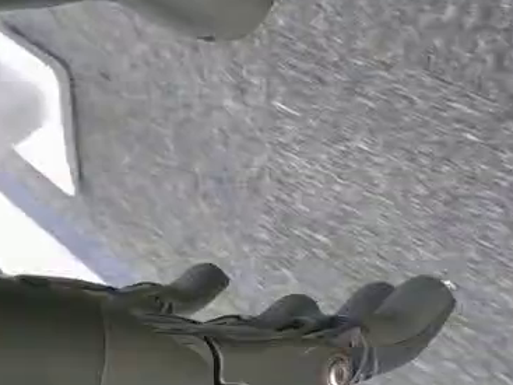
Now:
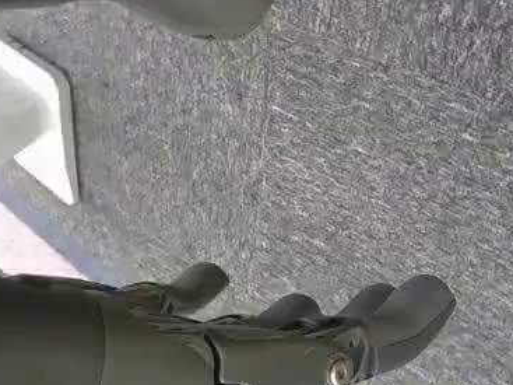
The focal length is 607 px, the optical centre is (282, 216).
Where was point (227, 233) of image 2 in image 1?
[228, 226]
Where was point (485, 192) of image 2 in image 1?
[487, 191]
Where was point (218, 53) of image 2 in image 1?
[220, 48]
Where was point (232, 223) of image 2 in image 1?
[234, 216]
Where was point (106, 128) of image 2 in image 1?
[107, 120]
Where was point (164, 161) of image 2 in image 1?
[165, 154]
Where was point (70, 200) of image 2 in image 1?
[71, 192]
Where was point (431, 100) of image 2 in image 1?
[434, 99]
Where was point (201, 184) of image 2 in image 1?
[203, 177]
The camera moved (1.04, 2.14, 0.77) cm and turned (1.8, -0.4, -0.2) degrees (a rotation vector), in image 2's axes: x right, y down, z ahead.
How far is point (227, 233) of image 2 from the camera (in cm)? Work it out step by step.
Match in image 1: (228, 226)
Lens distortion: small
Without the rotation = (228, 226) rotated by (-1.8, 0.4, 0.2) degrees = (232, 245)
Shift in y = 245 - 233 = 12 px
Pixels from centre = 245 - 216 = 29 px
Depth = (focal length * move down - pixels from centre * move ahead) / shift = (607 * 2.14 - 29 * 0.77) / 12 = (1298.98 - 22.33) / 12 = 1276.65 / 12 = 106.4 cm
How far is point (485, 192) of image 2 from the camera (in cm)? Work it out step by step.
Match in image 1: (487, 191)
Lens distortion: small
Without the rotation = (487, 191) rotated by (-1.8, 0.4, 0.2) degrees = (492, 211)
Shift in y = 211 - 192 = 19 px
Pixels from centre = 211 - 216 = -5 px
Depth = (focal length * move down - pixels from centre * move ahead) / shift = (607 * 2.14 - (-5) * 0.77) / 19 = (1298.98 - (-3.85)) / 19 = 1302.83 / 19 = 68.6 cm
